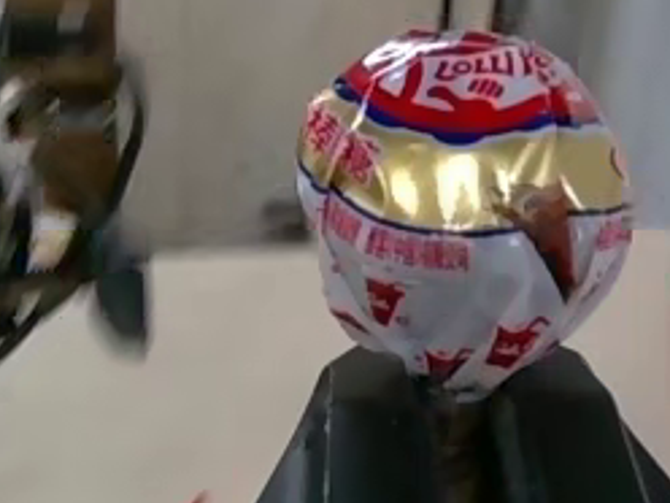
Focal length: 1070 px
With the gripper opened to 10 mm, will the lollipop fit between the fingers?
No
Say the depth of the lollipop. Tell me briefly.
It's 75 mm away.
